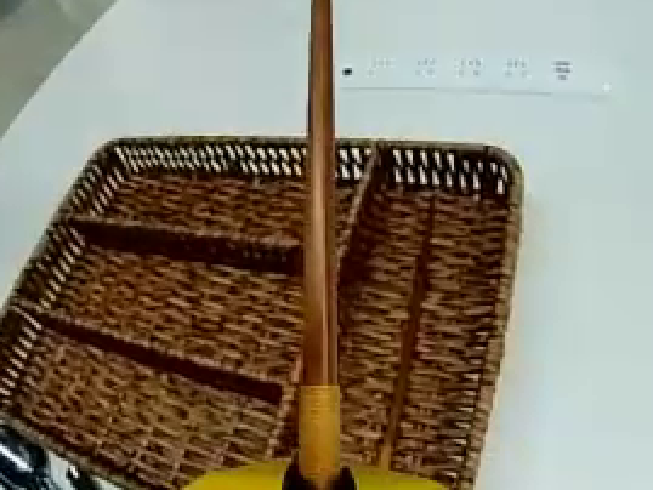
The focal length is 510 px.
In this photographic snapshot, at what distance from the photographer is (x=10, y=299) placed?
13.80 inches

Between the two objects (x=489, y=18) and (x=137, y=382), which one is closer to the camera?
(x=137, y=382)

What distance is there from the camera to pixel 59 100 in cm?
62.6

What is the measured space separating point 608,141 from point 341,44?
0.30 meters

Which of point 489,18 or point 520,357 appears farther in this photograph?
point 489,18

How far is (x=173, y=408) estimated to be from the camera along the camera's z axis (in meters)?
0.32

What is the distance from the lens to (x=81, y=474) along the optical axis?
30.4 cm

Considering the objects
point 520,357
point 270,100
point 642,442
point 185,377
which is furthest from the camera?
point 270,100

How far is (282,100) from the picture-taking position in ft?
1.60

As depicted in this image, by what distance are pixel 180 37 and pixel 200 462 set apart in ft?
1.77

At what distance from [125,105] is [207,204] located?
0.812 feet

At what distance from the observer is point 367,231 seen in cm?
33.5

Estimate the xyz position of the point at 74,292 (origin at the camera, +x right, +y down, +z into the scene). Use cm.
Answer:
(-21.5, 4.0, 40.1)

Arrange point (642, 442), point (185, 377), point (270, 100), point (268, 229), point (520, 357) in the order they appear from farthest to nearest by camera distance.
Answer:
point (270, 100), point (268, 229), point (185, 377), point (520, 357), point (642, 442)

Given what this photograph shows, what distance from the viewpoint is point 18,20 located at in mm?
3590

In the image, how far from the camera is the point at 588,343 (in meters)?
0.28

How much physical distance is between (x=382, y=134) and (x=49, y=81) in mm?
547

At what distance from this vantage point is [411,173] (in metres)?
0.36

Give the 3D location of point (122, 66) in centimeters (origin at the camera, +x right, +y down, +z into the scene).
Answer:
(-27.2, -24.1, 62.3)

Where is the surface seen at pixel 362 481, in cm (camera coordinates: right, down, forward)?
(0.8, 4.9, 9.8)

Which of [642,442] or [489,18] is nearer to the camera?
[642,442]

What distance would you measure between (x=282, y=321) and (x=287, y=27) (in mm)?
386

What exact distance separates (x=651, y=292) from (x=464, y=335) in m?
0.13
